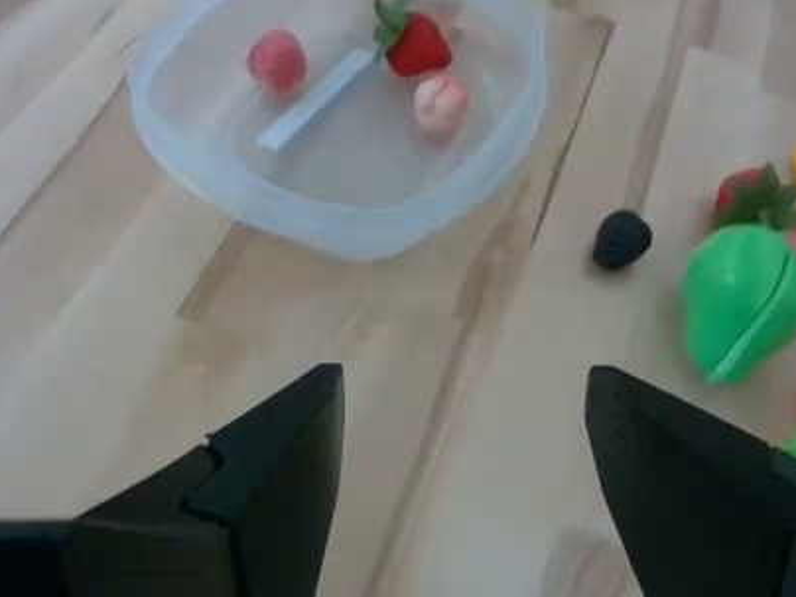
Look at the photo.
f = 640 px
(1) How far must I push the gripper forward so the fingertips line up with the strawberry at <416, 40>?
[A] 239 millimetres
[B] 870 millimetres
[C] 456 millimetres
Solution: A
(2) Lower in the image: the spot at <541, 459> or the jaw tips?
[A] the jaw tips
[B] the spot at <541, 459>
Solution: B
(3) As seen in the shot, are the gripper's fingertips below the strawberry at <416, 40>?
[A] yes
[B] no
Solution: A
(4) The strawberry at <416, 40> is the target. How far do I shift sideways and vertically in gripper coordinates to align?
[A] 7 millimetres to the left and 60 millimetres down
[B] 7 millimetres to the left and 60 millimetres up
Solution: B
